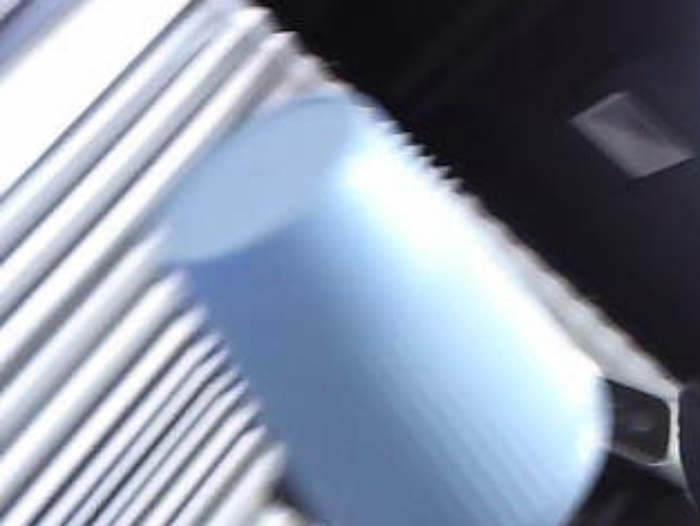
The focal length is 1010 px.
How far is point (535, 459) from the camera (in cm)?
23.6
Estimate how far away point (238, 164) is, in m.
0.264
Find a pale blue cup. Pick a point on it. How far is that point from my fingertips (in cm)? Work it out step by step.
Where the fingertips would meet: pixel (338, 419), depth ≈ 13.3 cm
Pale blue cup: pixel (439, 415), depth ≈ 23.1 cm
Forward = object depth − fingertip depth = 23.1 − 13.3 = 9.8 cm
Right of the fingertips ≈ 2.3 cm
Down from the fingertips ≈ 1.9 cm
Total distance = √(forward² + right² + down²) = √(9.8² + 2.3² + 1.9²) = 10.2 cm
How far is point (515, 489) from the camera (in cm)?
23.3
